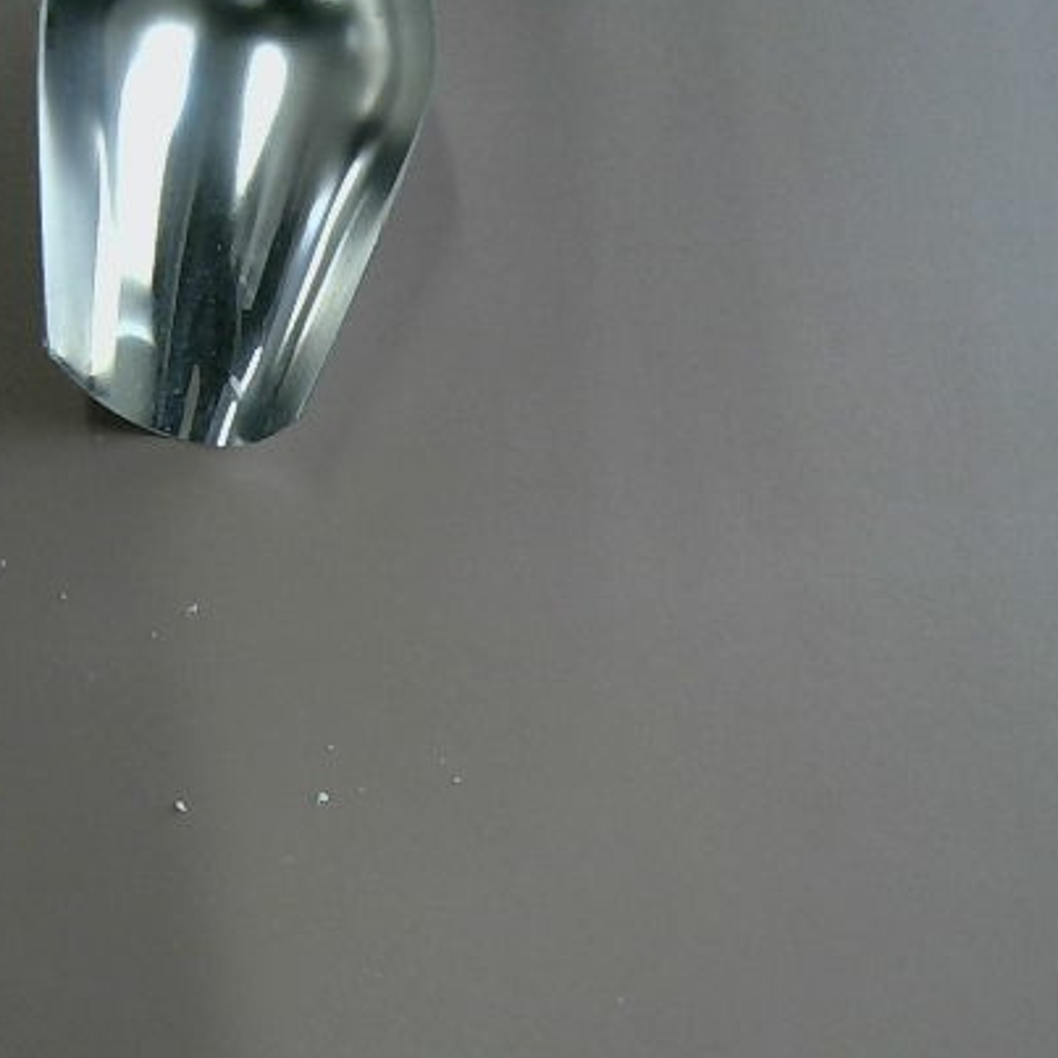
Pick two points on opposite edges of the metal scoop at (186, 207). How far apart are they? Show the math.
True size ≈ 8.7 cm
Endpoints: (43, 207), (389, 207)
Apparent size = 389 − 43 = 346 px
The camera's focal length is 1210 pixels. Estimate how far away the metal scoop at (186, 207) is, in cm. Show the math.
Depth = focal length × true size / apparent size = 1210 × 8.7 / 346 = 30.4 cm
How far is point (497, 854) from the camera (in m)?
0.346
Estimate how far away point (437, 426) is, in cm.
34.2
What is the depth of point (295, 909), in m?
0.342
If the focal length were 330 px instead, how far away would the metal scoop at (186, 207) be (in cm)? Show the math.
Depth = focal length × true size / apparent size = 330 × 8.7 / 346 = 8.3 cm
